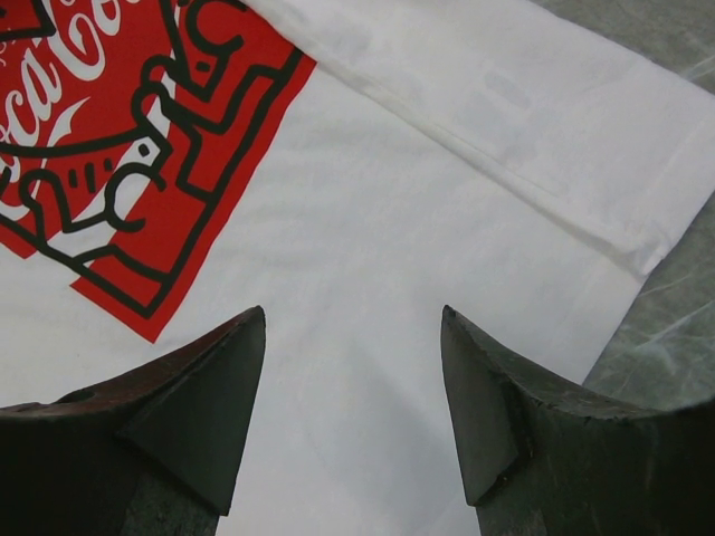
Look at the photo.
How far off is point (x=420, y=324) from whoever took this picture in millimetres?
Approx. 248 millimetres.
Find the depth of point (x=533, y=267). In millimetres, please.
Approx. 240 millimetres.
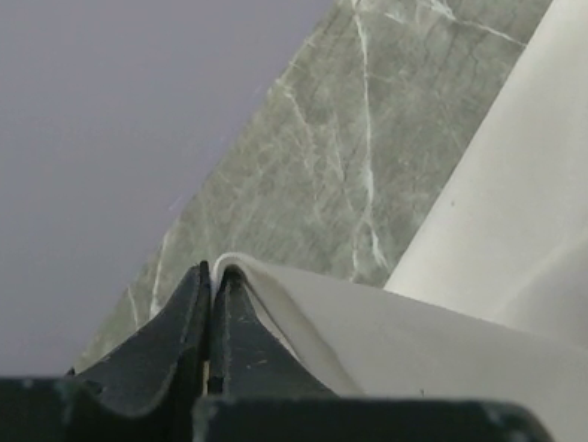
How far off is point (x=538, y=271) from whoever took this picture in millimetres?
Approx. 276 millimetres.
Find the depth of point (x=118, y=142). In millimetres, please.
Approx. 405 millimetres.
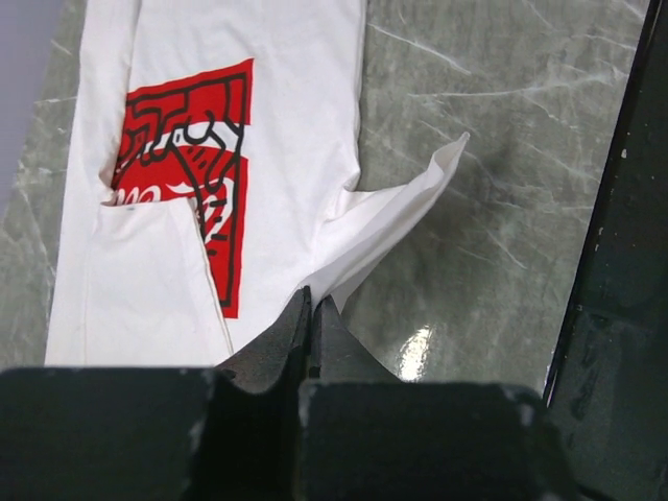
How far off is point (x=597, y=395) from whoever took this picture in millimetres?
Approx. 254 millimetres.
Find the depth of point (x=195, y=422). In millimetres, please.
Approx. 34 millimetres.
